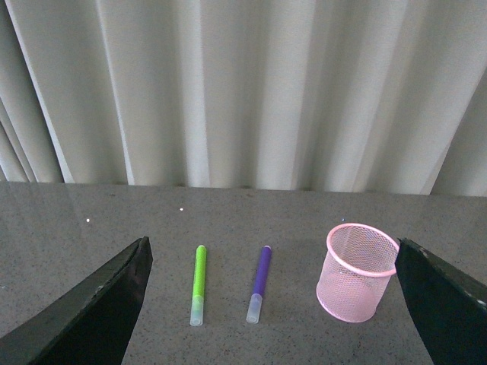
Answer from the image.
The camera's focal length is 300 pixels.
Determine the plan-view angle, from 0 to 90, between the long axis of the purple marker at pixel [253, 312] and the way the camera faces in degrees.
10
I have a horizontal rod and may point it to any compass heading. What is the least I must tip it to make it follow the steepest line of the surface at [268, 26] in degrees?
83
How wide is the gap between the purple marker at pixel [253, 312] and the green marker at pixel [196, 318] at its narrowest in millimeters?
56
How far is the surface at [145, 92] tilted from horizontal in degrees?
86
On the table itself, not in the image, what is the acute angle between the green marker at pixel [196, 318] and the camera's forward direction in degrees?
5
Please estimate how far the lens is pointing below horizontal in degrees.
31
